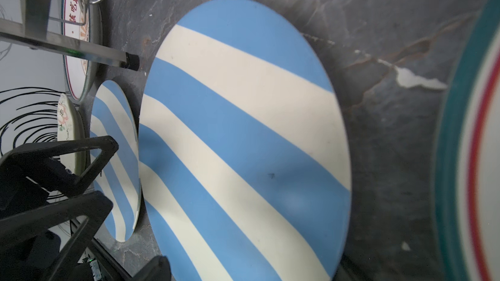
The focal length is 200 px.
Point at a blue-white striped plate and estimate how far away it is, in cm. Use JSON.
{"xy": [116, 182], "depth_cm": 28.7}
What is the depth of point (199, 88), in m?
0.145
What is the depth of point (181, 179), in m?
0.172
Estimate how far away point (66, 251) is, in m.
0.130
